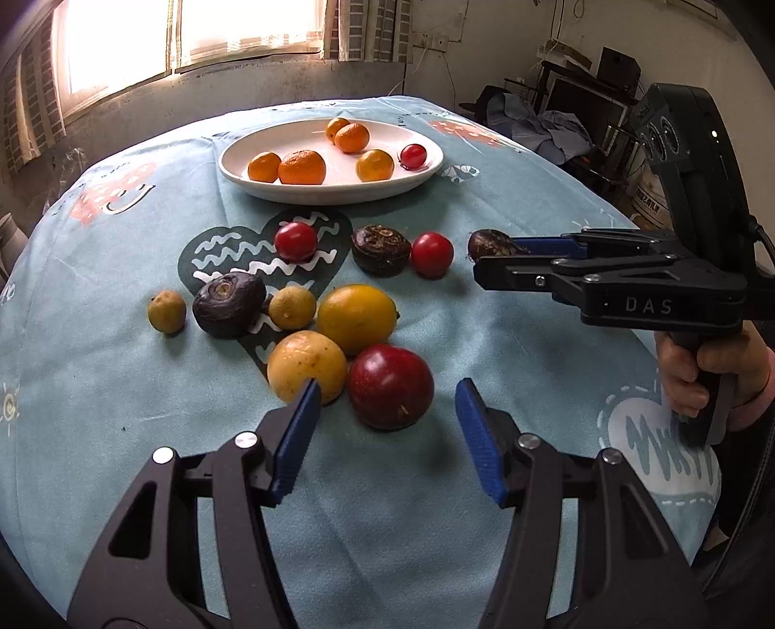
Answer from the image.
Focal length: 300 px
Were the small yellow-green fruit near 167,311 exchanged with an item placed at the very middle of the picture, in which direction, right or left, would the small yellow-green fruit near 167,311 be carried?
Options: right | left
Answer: right
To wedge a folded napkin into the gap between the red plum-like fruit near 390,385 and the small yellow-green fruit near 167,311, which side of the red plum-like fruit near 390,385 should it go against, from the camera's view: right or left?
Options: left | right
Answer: left
